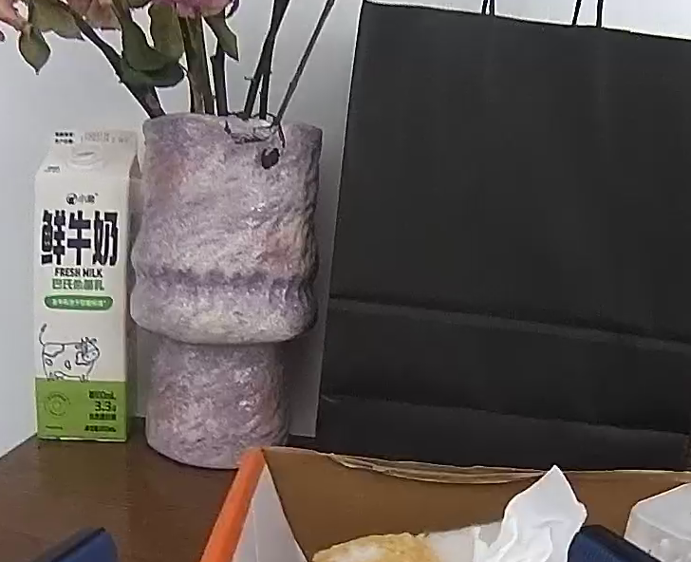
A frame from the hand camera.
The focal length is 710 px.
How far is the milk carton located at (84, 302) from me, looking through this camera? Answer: 49.4cm
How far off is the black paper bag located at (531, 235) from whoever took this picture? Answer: 44.2cm
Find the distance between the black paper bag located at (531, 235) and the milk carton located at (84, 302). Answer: 31.5cm
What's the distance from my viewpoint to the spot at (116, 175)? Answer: 48.9cm
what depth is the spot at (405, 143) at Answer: 44.9cm
